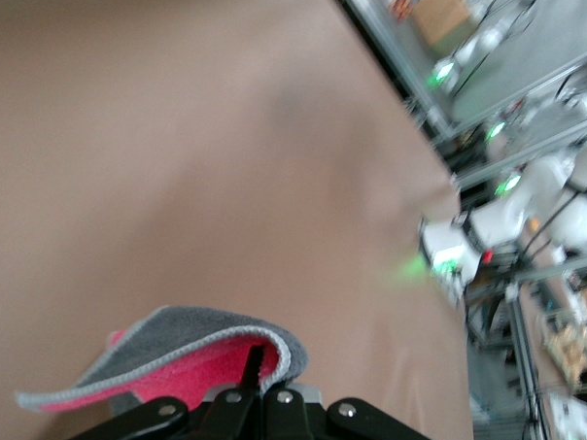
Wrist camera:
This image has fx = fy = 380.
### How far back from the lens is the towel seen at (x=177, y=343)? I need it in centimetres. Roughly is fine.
18 centimetres

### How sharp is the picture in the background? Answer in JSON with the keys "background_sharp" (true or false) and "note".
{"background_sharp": false, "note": "the equipment in the background looks soft and blurry"}

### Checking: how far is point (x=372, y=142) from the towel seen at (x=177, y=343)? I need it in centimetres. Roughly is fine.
105 centimetres

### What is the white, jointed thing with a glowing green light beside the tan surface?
It looks like a robot arm.

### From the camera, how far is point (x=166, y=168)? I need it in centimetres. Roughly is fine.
51 centimetres

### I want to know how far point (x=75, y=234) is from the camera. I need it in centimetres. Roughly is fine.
39 centimetres

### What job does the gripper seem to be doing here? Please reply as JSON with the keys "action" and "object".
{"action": "grasping or handling", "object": "a piece of cloth"}

